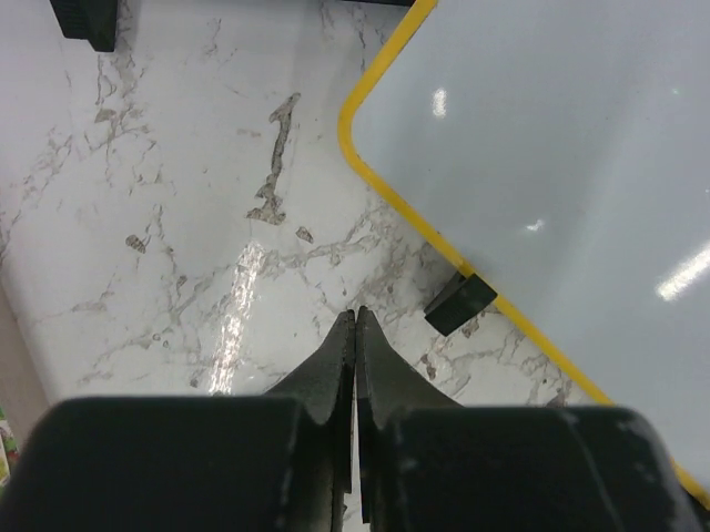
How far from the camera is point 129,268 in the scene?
20.4 centimetres

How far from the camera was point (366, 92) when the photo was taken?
0.16 metres

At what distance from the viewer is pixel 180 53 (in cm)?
20.0

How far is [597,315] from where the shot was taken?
0.564 ft

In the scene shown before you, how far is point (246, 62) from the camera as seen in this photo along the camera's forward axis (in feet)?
0.66

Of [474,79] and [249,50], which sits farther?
[249,50]

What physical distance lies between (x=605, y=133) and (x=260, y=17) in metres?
0.16

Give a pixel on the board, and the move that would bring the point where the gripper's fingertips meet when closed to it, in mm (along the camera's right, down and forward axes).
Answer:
[555,166], offset (71, -55, 5)

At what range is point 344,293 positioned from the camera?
8.26 inches

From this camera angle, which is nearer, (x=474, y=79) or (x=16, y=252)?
(x=474, y=79)

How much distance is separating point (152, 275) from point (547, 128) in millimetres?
180

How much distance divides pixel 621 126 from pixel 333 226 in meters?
0.12

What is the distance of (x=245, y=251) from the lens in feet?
0.68

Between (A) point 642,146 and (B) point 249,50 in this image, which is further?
(B) point 249,50

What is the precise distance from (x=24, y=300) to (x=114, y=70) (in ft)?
0.38

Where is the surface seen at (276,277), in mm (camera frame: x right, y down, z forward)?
(-40, 5, 208)

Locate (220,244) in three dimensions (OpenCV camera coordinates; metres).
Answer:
(-0.067, -0.011, 0.206)

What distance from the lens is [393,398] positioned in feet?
0.26
